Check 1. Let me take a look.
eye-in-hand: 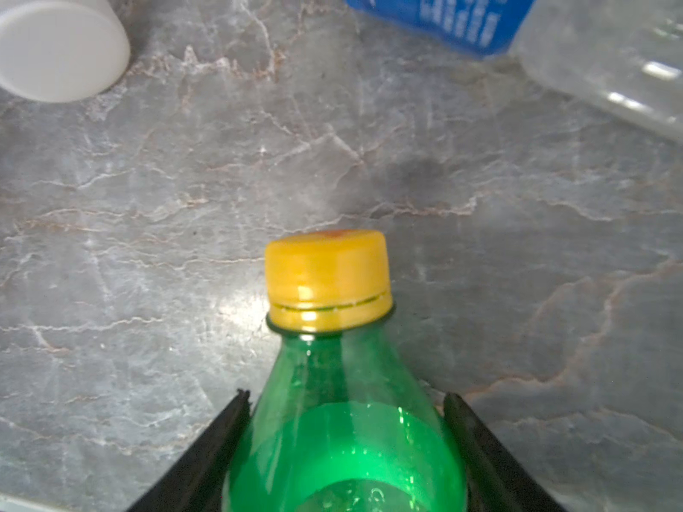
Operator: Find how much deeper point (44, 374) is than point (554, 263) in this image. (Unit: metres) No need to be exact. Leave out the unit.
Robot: 0.05
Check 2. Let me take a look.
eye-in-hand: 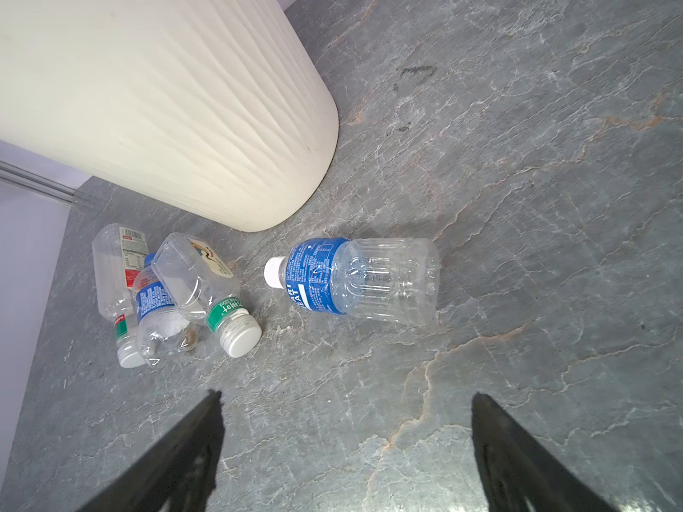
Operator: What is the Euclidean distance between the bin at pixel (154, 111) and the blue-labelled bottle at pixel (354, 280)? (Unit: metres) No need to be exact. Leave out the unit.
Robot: 0.18
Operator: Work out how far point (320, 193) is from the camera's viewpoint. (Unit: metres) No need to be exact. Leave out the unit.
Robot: 0.34
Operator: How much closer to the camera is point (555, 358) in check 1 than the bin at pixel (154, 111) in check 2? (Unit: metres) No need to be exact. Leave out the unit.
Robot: 0.10
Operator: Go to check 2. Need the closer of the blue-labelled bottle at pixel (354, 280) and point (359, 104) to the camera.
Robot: blue-labelled bottle at pixel (354, 280)
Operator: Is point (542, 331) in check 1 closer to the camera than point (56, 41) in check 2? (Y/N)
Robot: Y
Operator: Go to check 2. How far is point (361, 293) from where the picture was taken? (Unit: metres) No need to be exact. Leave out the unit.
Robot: 0.22
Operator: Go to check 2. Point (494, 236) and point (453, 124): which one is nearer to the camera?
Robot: point (494, 236)
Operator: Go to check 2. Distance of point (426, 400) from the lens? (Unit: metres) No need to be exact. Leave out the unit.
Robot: 0.23
